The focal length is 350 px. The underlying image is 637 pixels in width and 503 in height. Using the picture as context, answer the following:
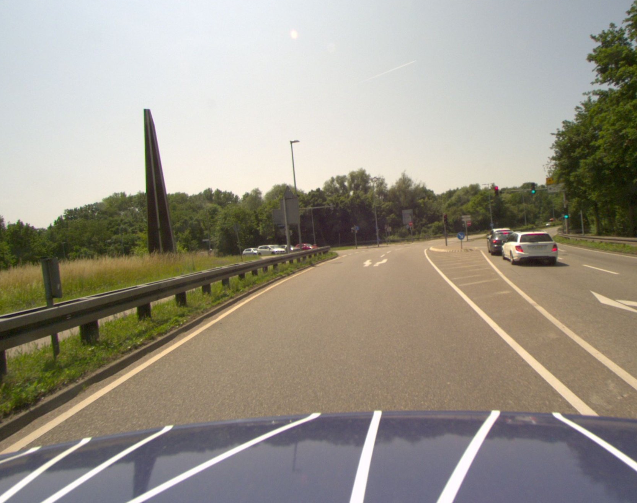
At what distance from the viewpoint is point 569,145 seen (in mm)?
24403

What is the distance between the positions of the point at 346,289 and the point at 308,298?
1612mm

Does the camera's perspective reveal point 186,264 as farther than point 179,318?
Yes

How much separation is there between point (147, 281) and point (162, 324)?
11.5 meters

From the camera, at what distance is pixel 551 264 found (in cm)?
1299

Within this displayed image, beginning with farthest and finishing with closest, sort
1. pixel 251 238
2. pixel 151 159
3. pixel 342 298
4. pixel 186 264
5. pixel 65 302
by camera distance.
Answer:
pixel 251 238 → pixel 151 159 → pixel 186 264 → pixel 65 302 → pixel 342 298

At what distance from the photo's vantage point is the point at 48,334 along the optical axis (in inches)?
182

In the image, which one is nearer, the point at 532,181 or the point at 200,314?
the point at 200,314

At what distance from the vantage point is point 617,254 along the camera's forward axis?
52.8ft

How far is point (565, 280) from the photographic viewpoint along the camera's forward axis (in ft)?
31.1

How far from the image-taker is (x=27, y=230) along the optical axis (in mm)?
78070

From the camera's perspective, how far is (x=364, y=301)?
875cm

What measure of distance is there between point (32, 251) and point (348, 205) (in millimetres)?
62002

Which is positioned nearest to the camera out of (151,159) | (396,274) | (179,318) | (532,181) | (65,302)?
(179,318)

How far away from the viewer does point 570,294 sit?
24.9 feet

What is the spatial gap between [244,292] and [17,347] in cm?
660

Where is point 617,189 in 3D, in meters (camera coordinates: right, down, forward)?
(24.13, -4.95, 24.19)

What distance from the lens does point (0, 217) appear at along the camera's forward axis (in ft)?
288

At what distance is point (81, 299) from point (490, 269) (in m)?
14.4

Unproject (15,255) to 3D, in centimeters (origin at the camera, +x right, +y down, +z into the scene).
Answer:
(-5609, 45, 7748)

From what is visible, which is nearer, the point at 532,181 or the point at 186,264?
the point at 186,264

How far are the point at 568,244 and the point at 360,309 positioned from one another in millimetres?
27279

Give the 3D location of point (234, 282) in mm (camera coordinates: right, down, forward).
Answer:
(-2624, 1026, 12275)
